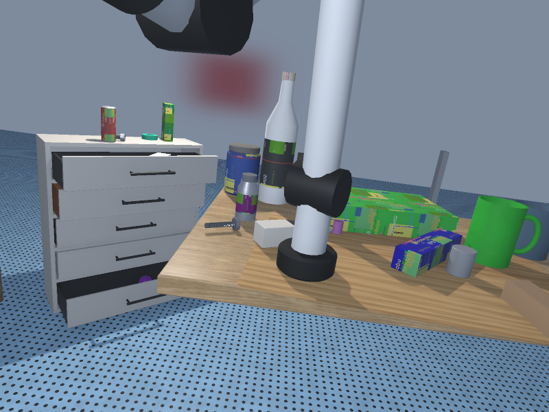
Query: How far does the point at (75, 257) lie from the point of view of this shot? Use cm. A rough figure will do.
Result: It's 143 centimeters away.
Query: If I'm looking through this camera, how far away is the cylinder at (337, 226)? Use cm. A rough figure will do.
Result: 72 centimeters from the camera.
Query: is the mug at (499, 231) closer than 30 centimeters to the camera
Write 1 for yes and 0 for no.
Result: 0
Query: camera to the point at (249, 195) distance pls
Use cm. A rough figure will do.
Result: It's roughly 72 centimeters from the lens.
